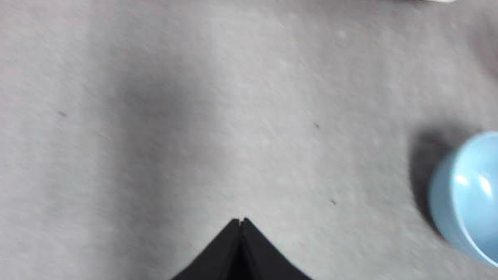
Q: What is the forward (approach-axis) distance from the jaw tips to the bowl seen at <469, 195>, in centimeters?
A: For the fingertips to be even with the bowl seen at <469, 195>, the arm must advance 23.0cm.
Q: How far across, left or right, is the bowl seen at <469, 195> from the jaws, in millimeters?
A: The side offset from the fingertips to the bowl seen at <469, 195> works out to 226mm to the right.
